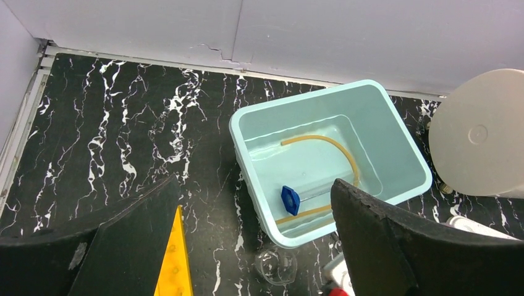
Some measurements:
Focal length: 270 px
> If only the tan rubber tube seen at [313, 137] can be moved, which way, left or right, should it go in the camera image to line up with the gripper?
left
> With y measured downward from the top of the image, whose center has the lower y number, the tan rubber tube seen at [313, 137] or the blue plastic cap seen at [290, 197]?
the tan rubber tube
